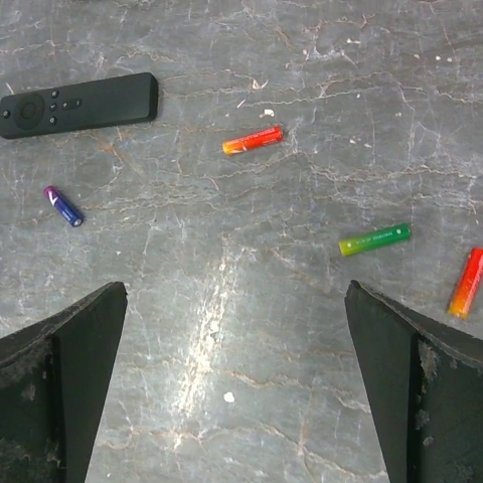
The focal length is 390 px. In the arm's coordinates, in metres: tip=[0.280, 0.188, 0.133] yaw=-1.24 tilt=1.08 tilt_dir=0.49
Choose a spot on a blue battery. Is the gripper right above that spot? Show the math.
Blue battery: at (70, 213)
Spot straight below the gripper: (287, 298)
Offset right in the image ≈ -0.170 m
Offset up in the image ≈ 0.070 m
Image right, in the arm's axes = (cos(yaw), sin(yaw)) = (cos(-1.24), sin(-1.24)) = (0.325, -0.946)
Image up, in the arm's axes = (-sin(yaw), cos(yaw)) = (0.946, 0.325)
Move = offset right × image right + offset up × image up = -0.170 × (0.325, -0.946) + 0.070 × (0.946, 0.325) = (0.011, 0.184) m
Target = tip + move = (0.280, 0.188) + (0.011, 0.184) = (0.291, 0.372) m
Length of the move = √(0.011² + 0.184²) = 0.184 m
Lined up (within 0.02 m)? 0.184 ≥ 0.02, so no
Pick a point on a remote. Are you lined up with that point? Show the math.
Remote: at (126, 100)
Spot straight below the gripper: (287, 298)
Offset right in the image ≈ -0.119 m
Offset up in the image ≈ 0.156 m
Image right, in the arm's axes = (cos(yaw), sin(yaw)) = (cos(-1.24), sin(-1.24)) = (0.325, -0.946)
Image up, in the arm's axes = (-sin(yaw), cos(yaw)) = (0.946, 0.325)
Move = offset right × image right + offset up × image up = -0.119 × (0.325, -0.946) + 0.156 × (0.946, 0.325) = (0.109, 0.163) m
Target = tip + move = (0.280, 0.188) + (0.109, 0.163) = (0.389, 0.351) m
Length of the move = √(0.109² + 0.163²) = 0.196 m
Lined up (within 0.02 m)? 0.196 ≥ 0.02, so no
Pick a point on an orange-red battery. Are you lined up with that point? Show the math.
Orange-red battery: at (272, 135)
Spot straight below the gripper: (287, 298)
Offset right in the image ≈ -0.005 m
Offset up in the image ≈ 0.112 m
Image right, in the arm's axes = (cos(yaw), sin(yaw)) = (cos(-1.24), sin(-1.24)) = (0.325, -0.946)
Image up, in the arm's axes = (-sin(yaw), cos(yaw)) = (0.946, 0.325)
Move = offset right × image right + offset up × image up = -0.005 × (0.325, -0.946) + 0.112 × (0.946, 0.325) = (0.104, 0.041) m
Target = tip + move = (0.280, 0.188) + (0.104, 0.041) = (0.384, 0.229) m
Length of the move = √(0.104² + 0.041²) = 0.112 m
Lined up (within 0.02 m)? 0.112 ≥ 0.02, so no
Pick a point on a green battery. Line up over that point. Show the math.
Green battery: at (378, 238)
Spot straight below the gripper: (287, 298)
Offset right in the image ≈ 0.061 m
Offset up in the image ≈ 0.035 m
Image right, in the arm's axes = (cos(yaw), sin(yaw)) = (cos(-1.24), sin(-1.24)) = (0.325, -0.946)
Image up, in the arm's axes = (-sin(yaw), cos(yaw)) = (0.946, 0.325)
Move = offset right × image right + offset up × image up = 0.061 × (0.325, -0.946) + 0.035 × (0.946, 0.325) = (0.053, -0.046) m
Target = tip + move = (0.280, 0.188) + (0.053, -0.046) = (0.333, 0.142) m
Length of the move = √(0.053² + (-0.046)²) = 0.070 m
Lined up to begin with (within 0.02 m)? 0.070 ≥ 0.02, so no
